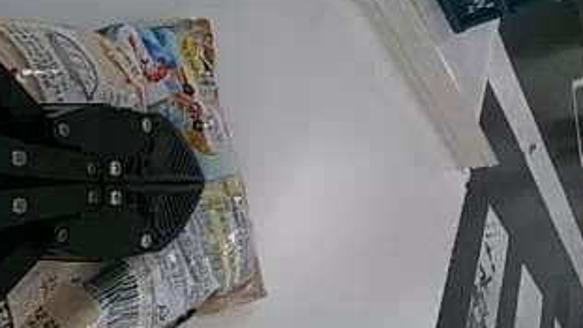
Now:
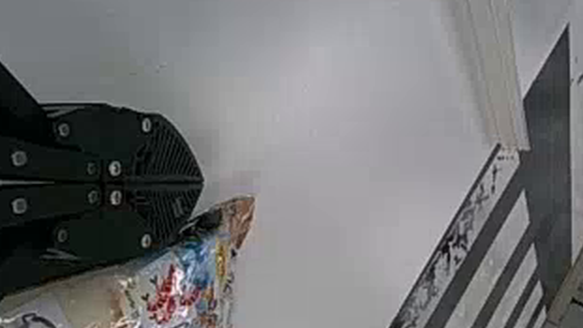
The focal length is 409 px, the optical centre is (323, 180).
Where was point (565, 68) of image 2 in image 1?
[512, 139]
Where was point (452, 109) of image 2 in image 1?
[416, 131]
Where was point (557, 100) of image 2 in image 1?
[519, 172]
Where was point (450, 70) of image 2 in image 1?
[402, 96]
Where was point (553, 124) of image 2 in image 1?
[525, 195]
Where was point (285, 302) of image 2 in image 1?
[306, 327]
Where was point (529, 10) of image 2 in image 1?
[453, 51]
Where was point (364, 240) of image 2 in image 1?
[371, 259]
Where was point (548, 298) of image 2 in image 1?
out of view
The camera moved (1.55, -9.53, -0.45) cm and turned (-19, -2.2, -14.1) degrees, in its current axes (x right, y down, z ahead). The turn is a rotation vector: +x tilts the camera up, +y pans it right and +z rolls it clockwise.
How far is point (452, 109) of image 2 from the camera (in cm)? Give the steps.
In image 1: (416, 131)
Lens distortion: small
Corrected for the turn = (416, 131) rotated by (19, 2.2, 14.1) degrees = (470, 12)
Shift in y = 12 − 109 = -97 px
Pixels from centre = 12 − 180 = -168 px
Depth = (focal length × move down − pixels from centre × move ahead) / shift = (409 × (-9.53) − (-168) × (-0.45)) / (-97) = (-3897.77 − 75.6) / (-97) = -3973.37 / (-97) = 41.0 cm
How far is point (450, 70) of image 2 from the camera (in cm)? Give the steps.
In image 1: (402, 96)
Lens distortion: small
Corrected for the turn = (402, 96) rotated by (19, 2.2, 14.1) degrees = (469, -33)
Shift in y = -33 − 70 = -103 px
Pixels from centre = -33 − 180 = -213 px
Depth = (focal length × move down − pixels from centre × move ahead) / shift = (409 × (-9.53) − (-213) × (-0.45)) / (-103) = (-3897.77 − 95.85) / (-103) = -3993.62 / (-103) = 38.8 cm
